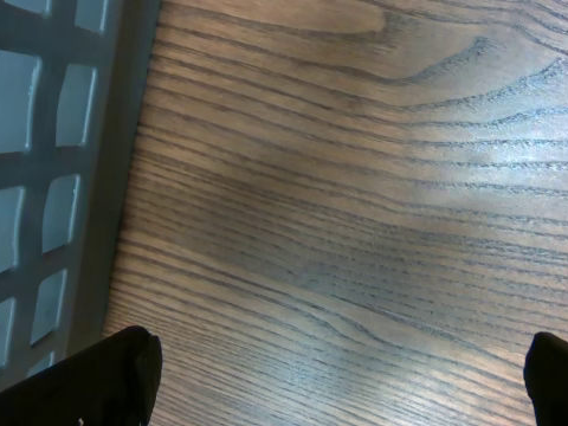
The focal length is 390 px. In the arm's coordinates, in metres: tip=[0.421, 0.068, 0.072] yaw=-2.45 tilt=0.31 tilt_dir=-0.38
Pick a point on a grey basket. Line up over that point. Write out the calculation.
Grey basket: at (53, 53)
Where the gripper would land: (361, 259)
Offset right in the picture ≈ -0.080 m
Offset up in the picture ≈ 0.074 m
Picture right, in the arm's axes = (cos(yaw), sin(yaw)) = (cos(-2.45), sin(-2.45)) = (-0.770, -0.638)
Picture up, in the arm's axes = (-sin(yaw), cos(yaw)) = (0.638, -0.770)
Move = offset right × picture right + offset up × picture up = -0.080 × (-0.770, -0.638) + 0.074 × (0.638, -0.770) = (0.109, -0.006) m
New position = tip + move = (0.421, 0.068) + (0.109, -0.006) = (0.530, 0.062) m
Length of the move = √(0.109² + (-0.006)²) = 0.109 m
Already lined up (within 0.02 m)? 0.109 ≥ 0.02, so no
